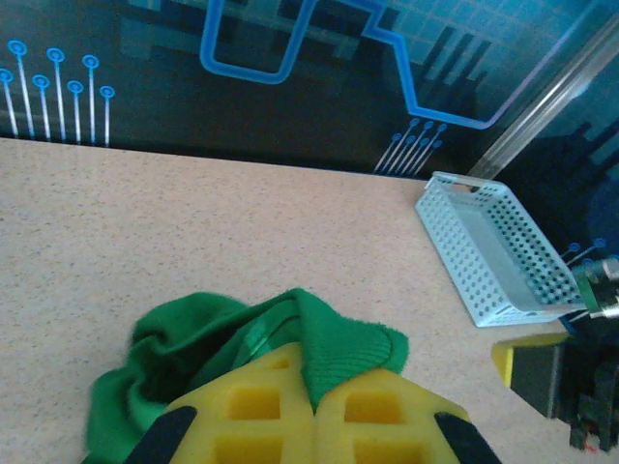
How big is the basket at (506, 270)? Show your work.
Actual size ≈ 29.7 cm
Edge pixels: (459, 175), (535, 322)
Size in the image = √((535 − 459)² + (322 − 175)²) = 165 px
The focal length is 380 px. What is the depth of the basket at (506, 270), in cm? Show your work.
Depth = focal length × actual size / size in the image = 380 × 29.7 / 165 = 68.4 cm
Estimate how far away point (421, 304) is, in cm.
59.3
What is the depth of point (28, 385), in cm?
33.9
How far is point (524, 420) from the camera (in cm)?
52.5
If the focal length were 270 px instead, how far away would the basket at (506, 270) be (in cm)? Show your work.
Depth = focal length × actual size / size in the image = 270 × 29.7 / 165 = 48.6 cm
